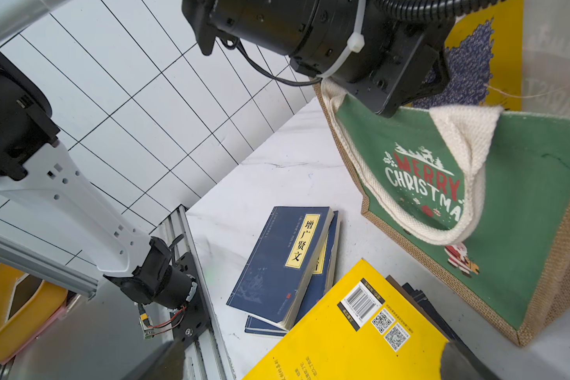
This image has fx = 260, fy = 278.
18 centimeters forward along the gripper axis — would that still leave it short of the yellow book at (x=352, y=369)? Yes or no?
no
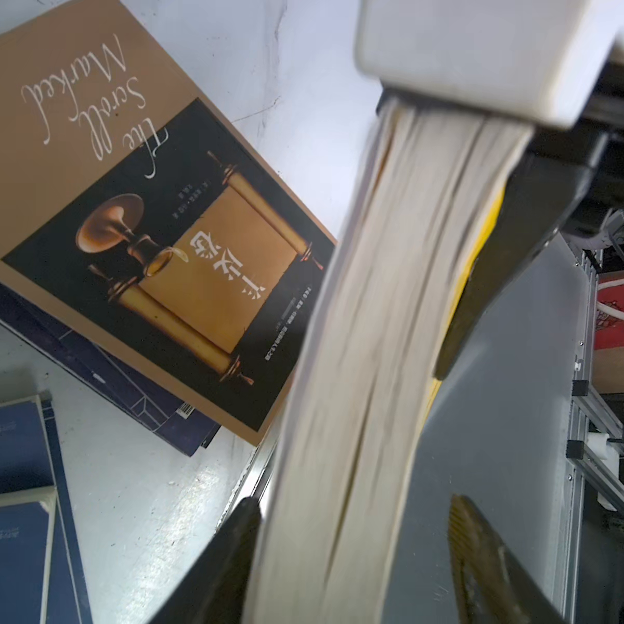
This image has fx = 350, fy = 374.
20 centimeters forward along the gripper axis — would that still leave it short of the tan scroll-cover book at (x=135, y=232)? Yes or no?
no
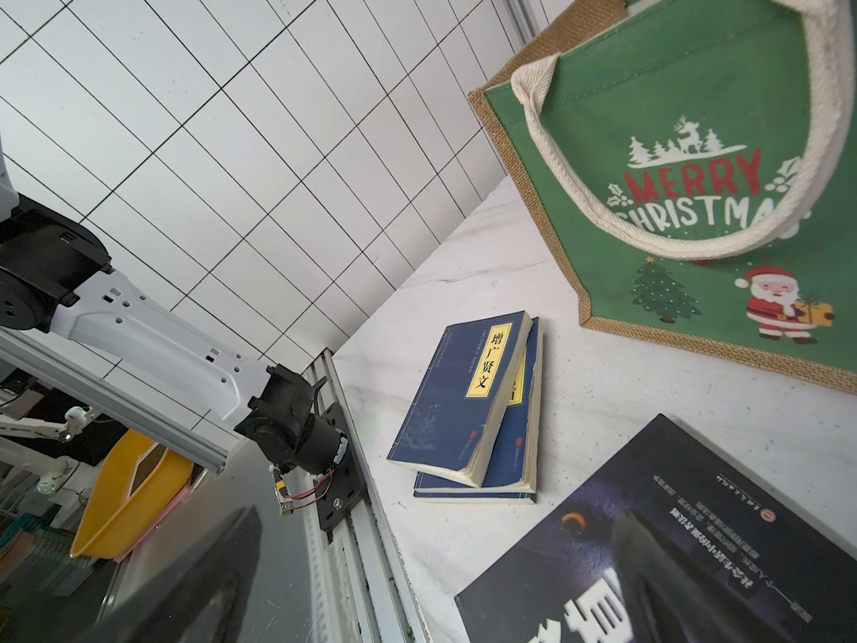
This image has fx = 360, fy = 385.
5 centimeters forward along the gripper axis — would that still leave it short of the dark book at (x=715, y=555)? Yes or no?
yes
